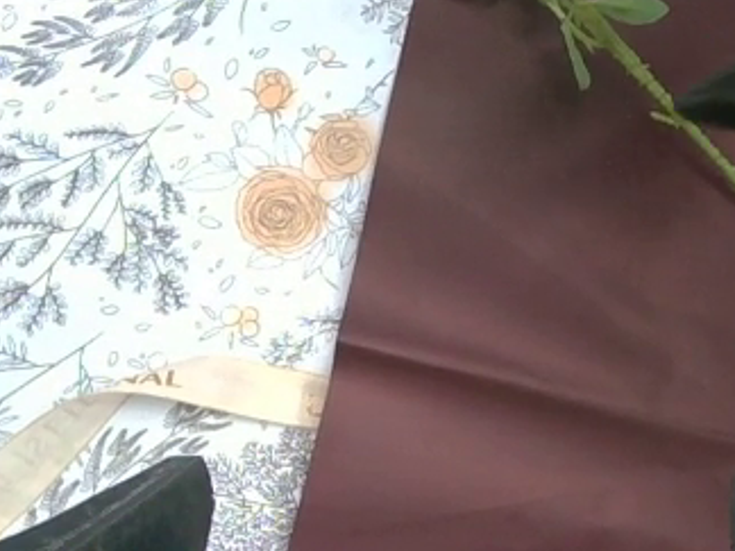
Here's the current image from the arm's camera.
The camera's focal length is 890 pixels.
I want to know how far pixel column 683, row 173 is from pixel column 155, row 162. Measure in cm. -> approximately 24.7cm
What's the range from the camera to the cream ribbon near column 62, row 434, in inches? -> approximately 14.9in
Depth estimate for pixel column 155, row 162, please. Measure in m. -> approximately 0.406m
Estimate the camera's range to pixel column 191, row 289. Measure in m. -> approximately 0.396m
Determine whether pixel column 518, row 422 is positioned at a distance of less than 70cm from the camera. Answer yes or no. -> yes
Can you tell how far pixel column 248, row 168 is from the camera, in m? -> approximately 0.409m
